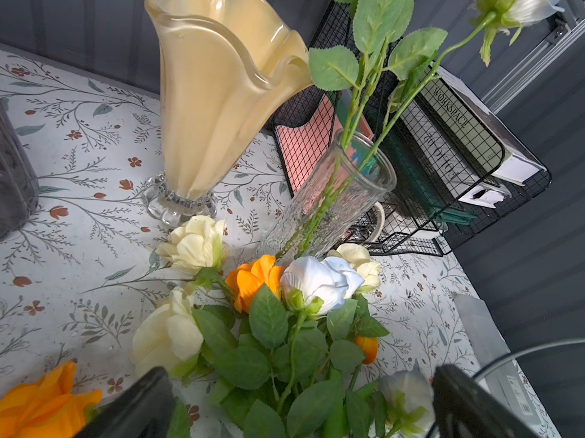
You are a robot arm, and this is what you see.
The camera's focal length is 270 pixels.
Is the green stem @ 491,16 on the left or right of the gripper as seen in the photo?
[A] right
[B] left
A
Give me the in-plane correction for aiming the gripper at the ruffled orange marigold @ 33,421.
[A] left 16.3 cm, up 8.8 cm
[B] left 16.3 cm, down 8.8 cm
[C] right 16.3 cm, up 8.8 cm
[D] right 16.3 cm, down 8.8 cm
B
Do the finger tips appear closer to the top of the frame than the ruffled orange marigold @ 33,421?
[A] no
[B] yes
B
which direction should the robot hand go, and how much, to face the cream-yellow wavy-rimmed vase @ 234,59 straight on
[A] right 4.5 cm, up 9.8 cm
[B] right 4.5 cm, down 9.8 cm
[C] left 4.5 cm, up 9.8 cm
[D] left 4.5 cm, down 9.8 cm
C
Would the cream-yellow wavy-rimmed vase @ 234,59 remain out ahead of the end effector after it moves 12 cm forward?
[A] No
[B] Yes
B
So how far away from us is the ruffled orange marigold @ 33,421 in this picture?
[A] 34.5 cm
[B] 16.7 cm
B
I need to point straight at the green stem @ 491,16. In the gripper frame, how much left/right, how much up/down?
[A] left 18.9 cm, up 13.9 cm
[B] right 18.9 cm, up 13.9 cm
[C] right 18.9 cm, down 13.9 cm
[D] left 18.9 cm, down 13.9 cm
B
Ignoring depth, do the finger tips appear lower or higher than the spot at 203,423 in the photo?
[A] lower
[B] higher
B
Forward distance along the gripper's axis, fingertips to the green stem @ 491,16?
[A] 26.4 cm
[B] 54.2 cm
A
